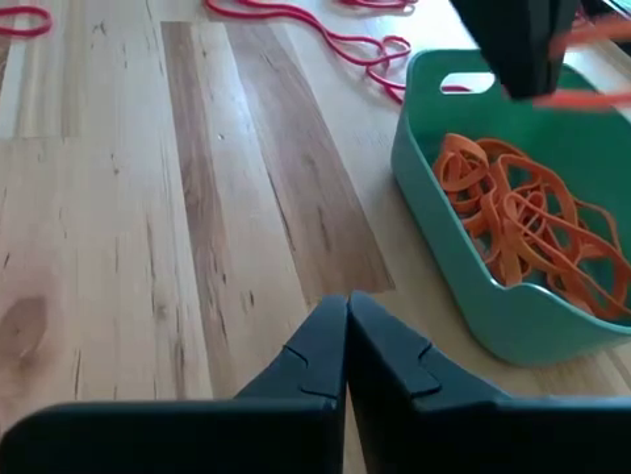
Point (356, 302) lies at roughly 9.8 centimeters from the camera.
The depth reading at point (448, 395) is 5.9 centimeters.
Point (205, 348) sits 16.5 centimeters from the camera.
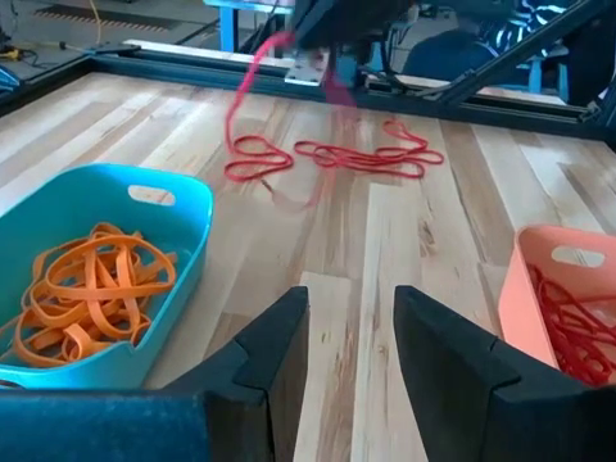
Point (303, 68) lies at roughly 61.4 centimeters from the camera.
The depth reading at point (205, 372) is 6.2 centimeters.
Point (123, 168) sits 28.1 centimeters from the camera.
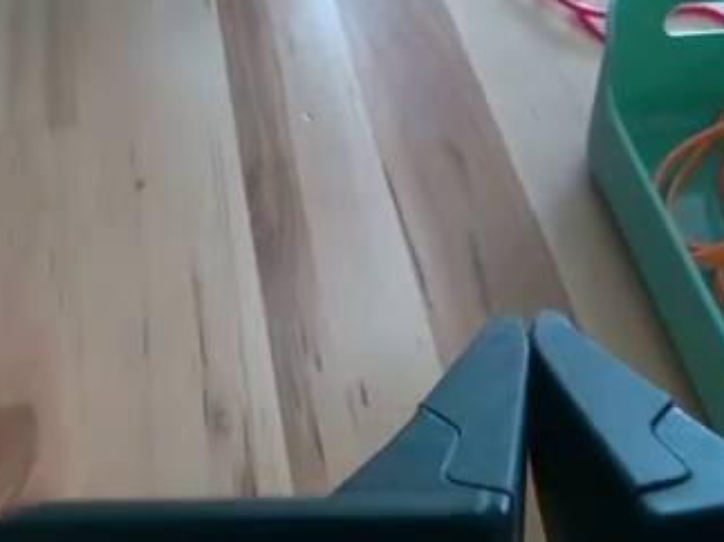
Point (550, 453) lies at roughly 8.4 centimeters from the camera.
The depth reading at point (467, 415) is 7.2 centimeters.
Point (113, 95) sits 24.9 centimeters from the camera.
